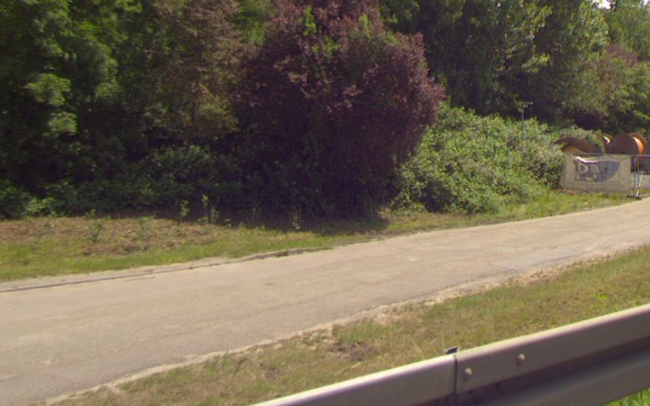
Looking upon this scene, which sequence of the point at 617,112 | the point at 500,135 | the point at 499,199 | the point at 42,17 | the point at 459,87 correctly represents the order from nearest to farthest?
the point at 42,17 < the point at 499,199 < the point at 500,135 < the point at 459,87 < the point at 617,112

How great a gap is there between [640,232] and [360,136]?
9.79 metres

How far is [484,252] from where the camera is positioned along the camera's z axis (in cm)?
2229

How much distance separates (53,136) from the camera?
2588cm

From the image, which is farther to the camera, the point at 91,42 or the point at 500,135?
the point at 500,135

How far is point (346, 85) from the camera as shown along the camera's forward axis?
85.7 ft

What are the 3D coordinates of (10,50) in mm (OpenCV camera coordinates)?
(-9311, -4468, 25325)

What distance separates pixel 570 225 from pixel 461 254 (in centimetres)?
707

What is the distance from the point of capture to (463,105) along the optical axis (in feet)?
144

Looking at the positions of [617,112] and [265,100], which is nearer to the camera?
[265,100]

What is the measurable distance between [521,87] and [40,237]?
32485mm

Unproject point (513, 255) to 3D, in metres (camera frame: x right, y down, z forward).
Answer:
(5.20, 1.41, 21.92)

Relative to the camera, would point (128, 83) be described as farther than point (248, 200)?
Yes

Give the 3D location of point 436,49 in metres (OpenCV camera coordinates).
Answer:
(6.05, -7.94, 42.79)

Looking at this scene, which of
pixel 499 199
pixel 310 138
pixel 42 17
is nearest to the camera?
pixel 42 17

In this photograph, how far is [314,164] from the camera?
2749 cm

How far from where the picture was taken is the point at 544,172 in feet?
122

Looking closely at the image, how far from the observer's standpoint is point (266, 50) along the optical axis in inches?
1059

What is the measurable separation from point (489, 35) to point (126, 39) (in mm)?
21810

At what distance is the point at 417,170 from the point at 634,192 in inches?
499

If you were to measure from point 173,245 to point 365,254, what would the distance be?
5141 mm

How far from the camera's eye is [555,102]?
49.8 metres

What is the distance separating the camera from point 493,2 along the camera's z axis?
44277 millimetres
